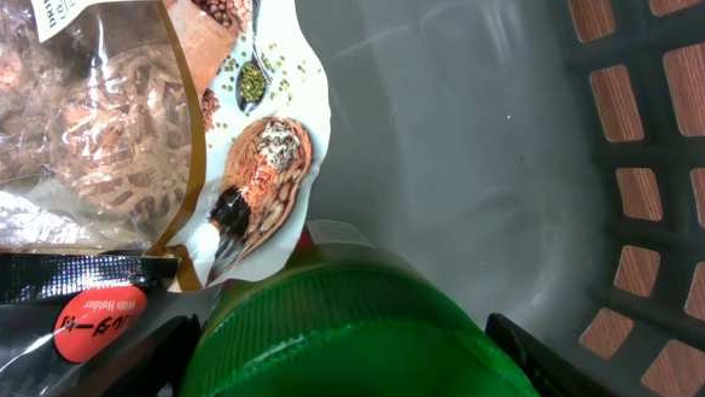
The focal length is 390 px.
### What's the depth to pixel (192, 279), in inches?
4.2 inches

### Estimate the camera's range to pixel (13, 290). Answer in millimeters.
89 millimeters

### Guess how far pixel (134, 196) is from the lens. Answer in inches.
3.8 inches

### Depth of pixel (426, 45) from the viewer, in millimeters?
143 millimeters

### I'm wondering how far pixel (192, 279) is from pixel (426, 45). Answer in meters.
0.112 meters

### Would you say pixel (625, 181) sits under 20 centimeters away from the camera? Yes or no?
Yes

